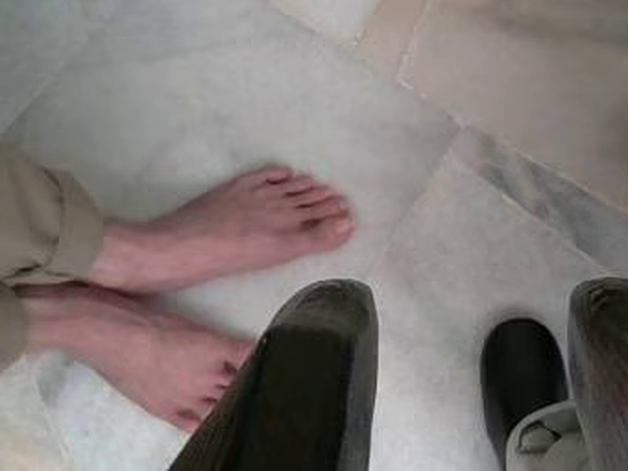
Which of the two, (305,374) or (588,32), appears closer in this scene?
(305,374)

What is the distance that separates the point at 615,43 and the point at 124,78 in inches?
17.95

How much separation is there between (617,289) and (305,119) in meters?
0.627

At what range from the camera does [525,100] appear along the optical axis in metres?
0.648

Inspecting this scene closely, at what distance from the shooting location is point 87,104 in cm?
74.9

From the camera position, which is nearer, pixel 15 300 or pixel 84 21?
pixel 15 300

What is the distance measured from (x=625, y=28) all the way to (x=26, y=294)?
55.0 centimetres

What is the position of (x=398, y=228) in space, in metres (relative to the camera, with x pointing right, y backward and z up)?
(0.077, -0.674, 0.007)

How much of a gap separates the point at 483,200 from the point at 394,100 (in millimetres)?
121

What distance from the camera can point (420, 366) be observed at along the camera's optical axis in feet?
2.136

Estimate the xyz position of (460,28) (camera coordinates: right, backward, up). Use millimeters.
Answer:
(132, -663, 185)

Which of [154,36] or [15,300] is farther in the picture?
[154,36]

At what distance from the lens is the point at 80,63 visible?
75.1 cm

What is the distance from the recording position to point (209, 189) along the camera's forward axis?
0.717 meters

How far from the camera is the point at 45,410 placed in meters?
0.730

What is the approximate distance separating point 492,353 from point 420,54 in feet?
0.894

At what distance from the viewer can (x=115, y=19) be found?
741 millimetres

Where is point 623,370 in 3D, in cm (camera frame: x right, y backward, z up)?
(3.1, -7.2, -1.4)

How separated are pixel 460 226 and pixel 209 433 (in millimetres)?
609

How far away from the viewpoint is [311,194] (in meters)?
0.686

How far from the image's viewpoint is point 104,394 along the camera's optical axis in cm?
71.9

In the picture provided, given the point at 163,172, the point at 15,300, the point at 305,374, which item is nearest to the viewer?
the point at 305,374

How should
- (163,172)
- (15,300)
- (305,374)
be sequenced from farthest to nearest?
(163,172) > (15,300) > (305,374)
